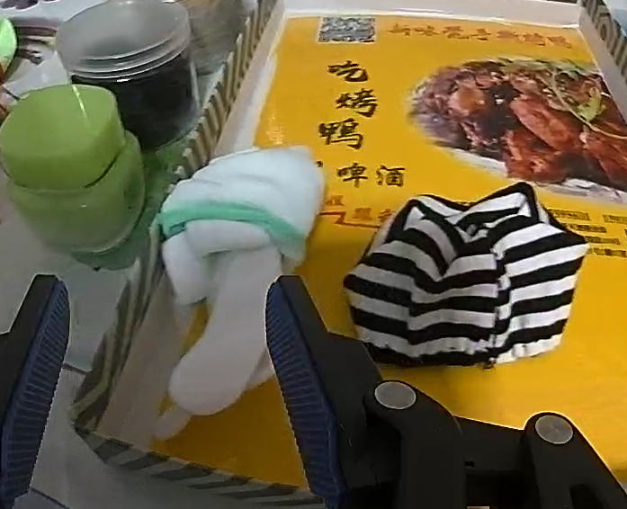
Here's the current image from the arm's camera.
> Check which of pixel (242, 501) and pixel (380, 245) is farther from the camera.
pixel (380, 245)
> So how far away from us is the balled black-and-white striped sock at (454, 286) in this picture, in inches? Roughly is fine.
7 inches
> Which is further into the scene, pixel (458, 450) or pixel (77, 210)?
pixel (77, 210)
> Which one is deeper in the image, pixel (37, 35) or pixel (94, 35)?
pixel (37, 35)
